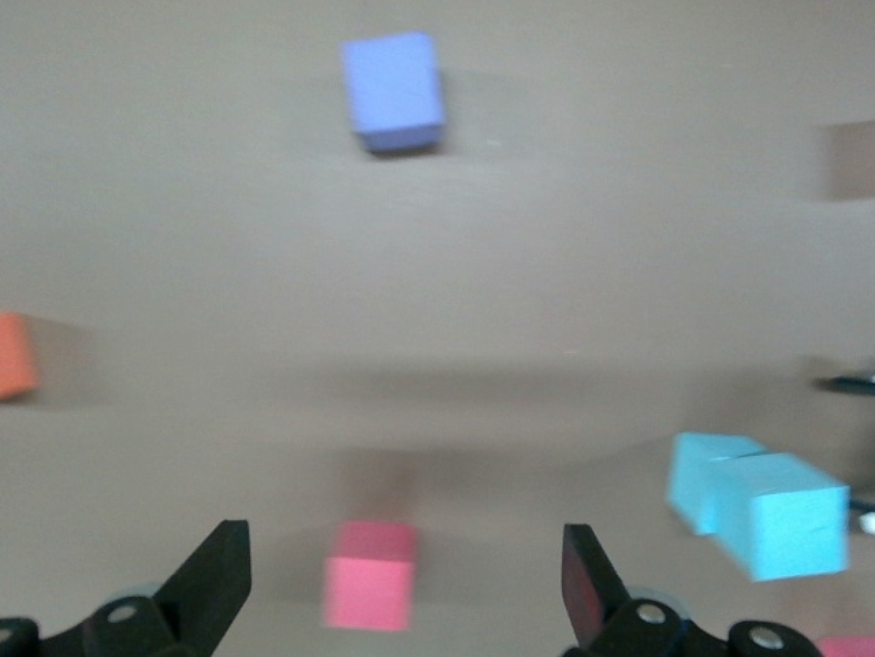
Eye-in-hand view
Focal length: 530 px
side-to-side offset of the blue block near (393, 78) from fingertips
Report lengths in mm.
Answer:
23 mm to the left
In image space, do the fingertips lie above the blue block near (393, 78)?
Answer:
no
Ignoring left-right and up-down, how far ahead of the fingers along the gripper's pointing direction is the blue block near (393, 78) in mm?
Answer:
207 mm
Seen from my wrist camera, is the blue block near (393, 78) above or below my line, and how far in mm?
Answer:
215 mm up
